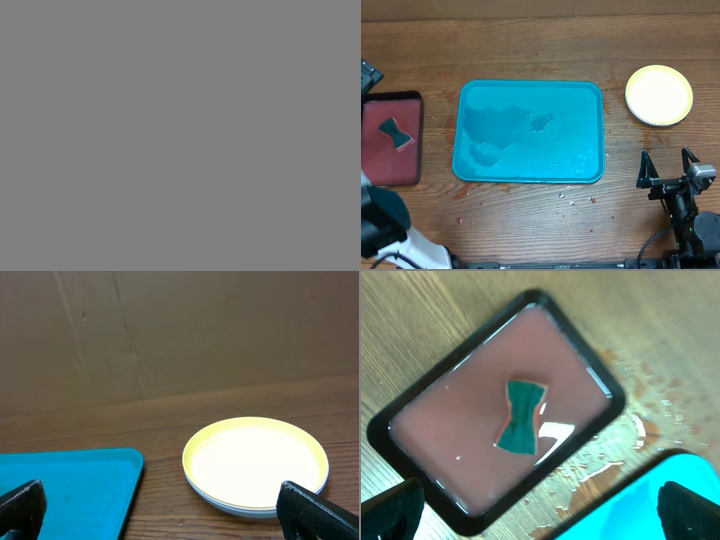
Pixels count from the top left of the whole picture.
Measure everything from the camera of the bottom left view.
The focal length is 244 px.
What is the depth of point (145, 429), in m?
0.50
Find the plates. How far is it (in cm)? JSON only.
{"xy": [256, 464], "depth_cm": 34.5}
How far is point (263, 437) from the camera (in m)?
0.39
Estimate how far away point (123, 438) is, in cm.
49.0
